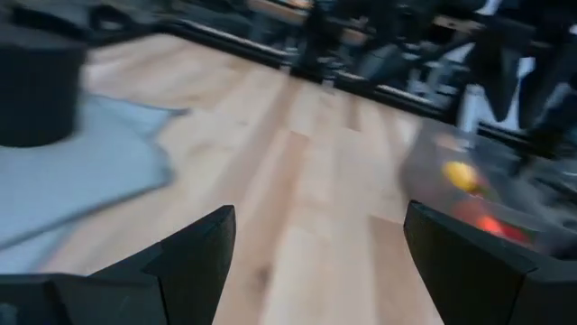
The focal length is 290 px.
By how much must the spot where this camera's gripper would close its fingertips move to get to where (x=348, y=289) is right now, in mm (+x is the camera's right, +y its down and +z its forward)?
(39, 89, 143)

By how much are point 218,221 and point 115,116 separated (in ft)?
1.117

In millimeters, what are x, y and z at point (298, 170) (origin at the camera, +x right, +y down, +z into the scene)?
(10, 6, 384)

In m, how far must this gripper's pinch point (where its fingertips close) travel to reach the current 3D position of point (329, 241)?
0.195

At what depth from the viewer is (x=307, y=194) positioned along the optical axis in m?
0.347

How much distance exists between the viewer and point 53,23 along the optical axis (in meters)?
0.299

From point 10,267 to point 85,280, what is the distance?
219 millimetres

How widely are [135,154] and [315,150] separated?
0.243 m

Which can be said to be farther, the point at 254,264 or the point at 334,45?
the point at 334,45

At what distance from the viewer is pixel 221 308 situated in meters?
0.208

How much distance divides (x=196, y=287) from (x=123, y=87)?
452mm

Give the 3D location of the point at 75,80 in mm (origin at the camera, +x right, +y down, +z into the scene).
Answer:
(-206, -80, 275)

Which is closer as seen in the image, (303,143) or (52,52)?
(52,52)

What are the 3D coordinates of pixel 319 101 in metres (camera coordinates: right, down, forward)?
(0.059, -0.135, 0.620)

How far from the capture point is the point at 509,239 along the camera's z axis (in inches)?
11.24

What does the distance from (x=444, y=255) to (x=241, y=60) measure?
2.318 feet

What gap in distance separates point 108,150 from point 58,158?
0.141 feet

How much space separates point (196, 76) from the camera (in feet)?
1.803

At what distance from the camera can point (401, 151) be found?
20.79 inches

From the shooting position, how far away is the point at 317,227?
30.5cm

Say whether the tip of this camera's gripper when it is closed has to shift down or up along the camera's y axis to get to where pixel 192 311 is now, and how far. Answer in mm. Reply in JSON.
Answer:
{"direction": "down", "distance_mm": 17}

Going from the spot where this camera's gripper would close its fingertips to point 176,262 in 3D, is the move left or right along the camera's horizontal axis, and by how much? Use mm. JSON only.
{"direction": "left", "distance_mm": 36}

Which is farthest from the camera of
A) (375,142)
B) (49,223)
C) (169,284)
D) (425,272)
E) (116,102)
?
(375,142)

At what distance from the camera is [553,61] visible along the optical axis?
9.93 inches

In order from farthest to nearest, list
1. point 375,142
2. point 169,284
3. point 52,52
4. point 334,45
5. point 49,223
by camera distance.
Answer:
point 334,45 → point 375,142 → point 52,52 → point 49,223 → point 169,284

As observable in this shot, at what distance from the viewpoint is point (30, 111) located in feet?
0.844

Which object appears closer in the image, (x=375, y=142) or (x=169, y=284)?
(x=169, y=284)
